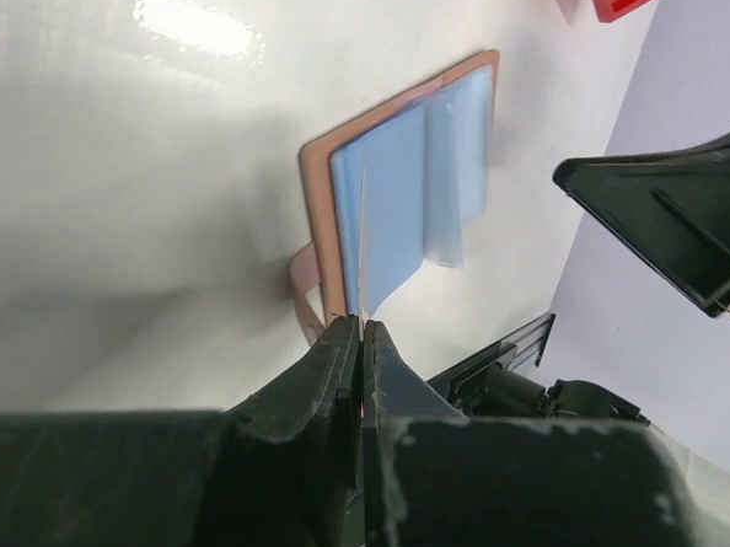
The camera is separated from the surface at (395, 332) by 29.9 centimetres.
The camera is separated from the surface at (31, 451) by 3.3 centimetres.
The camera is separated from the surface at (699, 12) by 62.1 centimetres.
